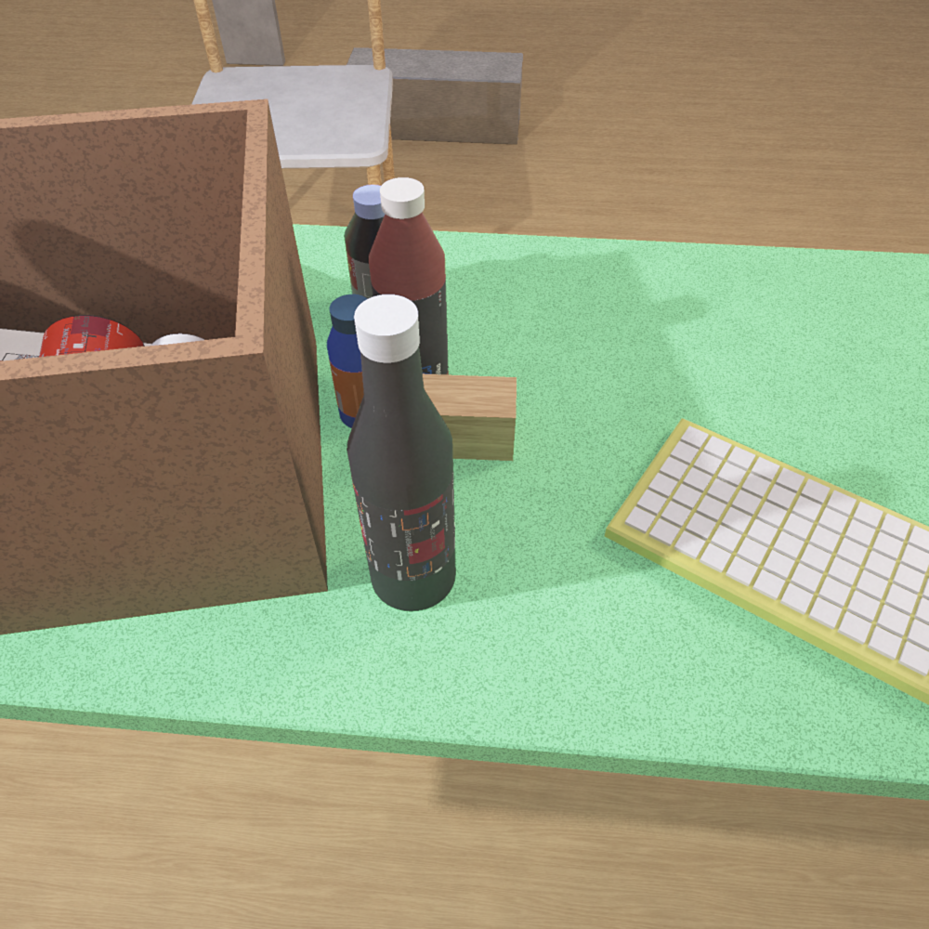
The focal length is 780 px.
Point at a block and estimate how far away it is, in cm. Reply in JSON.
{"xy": [477, 413], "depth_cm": 57.9}
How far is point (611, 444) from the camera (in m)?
0.624
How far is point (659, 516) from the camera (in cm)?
56.2
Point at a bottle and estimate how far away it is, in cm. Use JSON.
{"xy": [412, 268], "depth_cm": 55.4}
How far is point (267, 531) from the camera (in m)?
0.477
